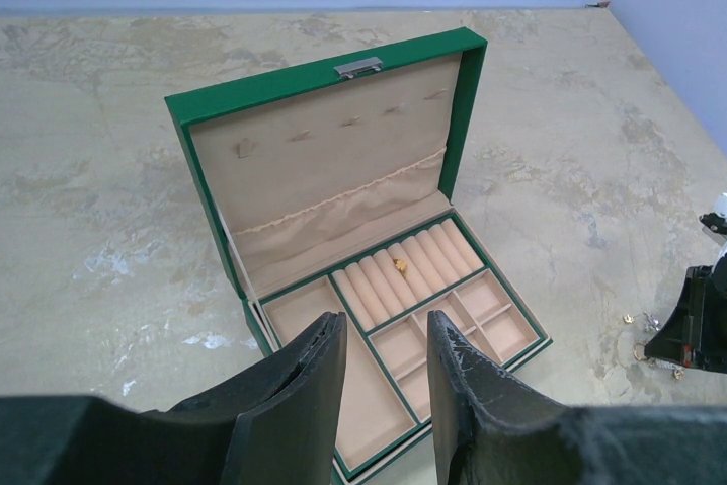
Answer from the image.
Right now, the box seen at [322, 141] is 20.4 cm from the gripper tips.
